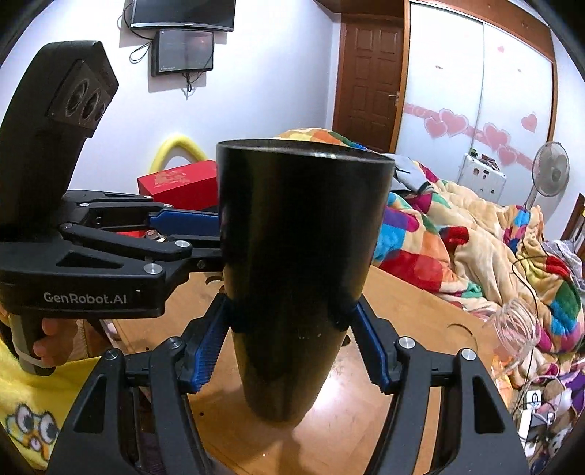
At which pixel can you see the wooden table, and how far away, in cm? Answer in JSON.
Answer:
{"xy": [413, 314], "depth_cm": 26.4}

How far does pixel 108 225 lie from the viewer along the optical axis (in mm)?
107

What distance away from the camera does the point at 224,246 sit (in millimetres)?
87

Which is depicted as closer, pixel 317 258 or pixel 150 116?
pixel 317 258

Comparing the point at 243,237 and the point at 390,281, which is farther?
the point at 390,281

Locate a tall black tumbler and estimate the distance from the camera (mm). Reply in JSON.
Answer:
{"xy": [300, 274], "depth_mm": 75}

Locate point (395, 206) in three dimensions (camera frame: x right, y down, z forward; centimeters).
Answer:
(31.7, -10.5, 60.4)

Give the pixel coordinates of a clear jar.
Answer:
(516, 329)

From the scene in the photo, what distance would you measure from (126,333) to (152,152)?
1243 millimetres

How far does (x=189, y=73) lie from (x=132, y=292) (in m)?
1.508

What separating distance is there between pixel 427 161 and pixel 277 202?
2215mm

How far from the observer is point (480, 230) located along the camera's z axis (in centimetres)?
54.6

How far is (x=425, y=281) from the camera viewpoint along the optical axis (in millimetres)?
444

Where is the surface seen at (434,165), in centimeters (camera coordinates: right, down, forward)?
(135.9, -71.0, 166.6)

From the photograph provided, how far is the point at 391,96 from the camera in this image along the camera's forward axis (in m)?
2.005

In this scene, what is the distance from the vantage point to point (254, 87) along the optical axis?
1.481 m

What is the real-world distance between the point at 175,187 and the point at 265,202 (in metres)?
0.530

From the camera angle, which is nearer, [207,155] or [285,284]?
[285,284]

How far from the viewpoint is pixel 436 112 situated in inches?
55.74

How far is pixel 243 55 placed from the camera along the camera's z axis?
1223 millimetres
